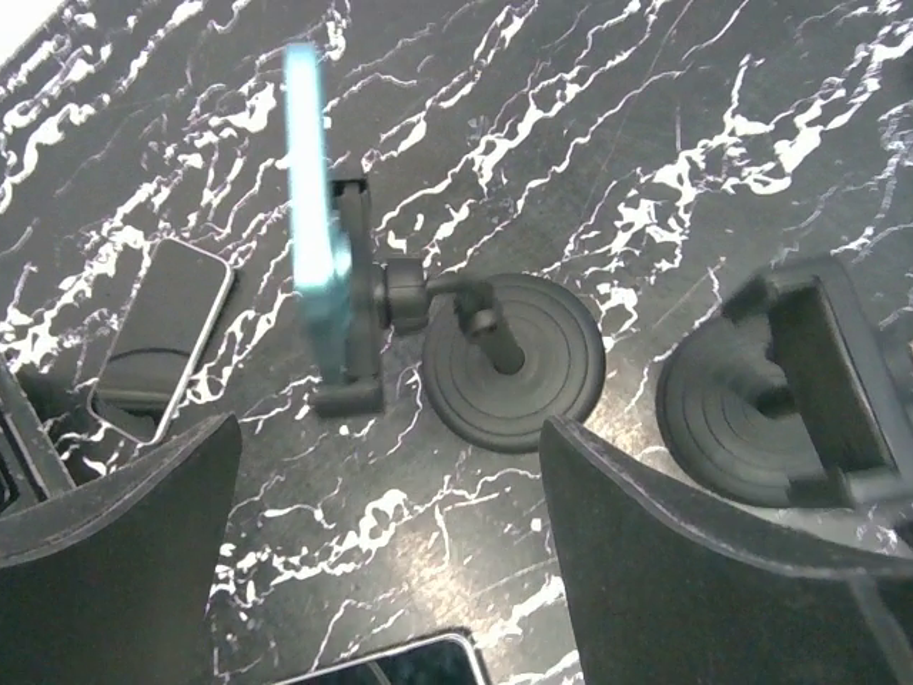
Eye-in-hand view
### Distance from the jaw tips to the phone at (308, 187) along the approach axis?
26mm

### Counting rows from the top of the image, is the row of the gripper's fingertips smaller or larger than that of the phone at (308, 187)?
Larger

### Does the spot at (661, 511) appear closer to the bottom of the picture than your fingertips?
Yes

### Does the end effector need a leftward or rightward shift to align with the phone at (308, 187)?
Left

